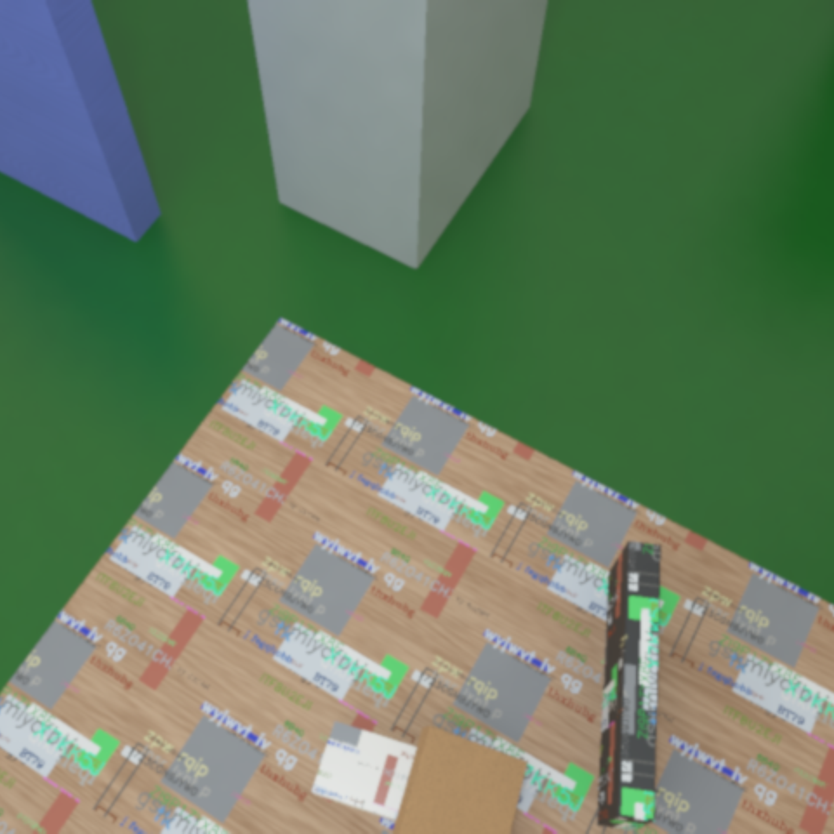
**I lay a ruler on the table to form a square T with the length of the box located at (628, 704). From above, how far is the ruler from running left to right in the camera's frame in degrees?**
5°

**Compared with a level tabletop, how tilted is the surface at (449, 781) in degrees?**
16°

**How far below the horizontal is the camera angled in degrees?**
64°

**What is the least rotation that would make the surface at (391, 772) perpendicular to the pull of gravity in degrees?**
0°

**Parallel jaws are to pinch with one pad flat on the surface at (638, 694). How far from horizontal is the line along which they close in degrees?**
90°

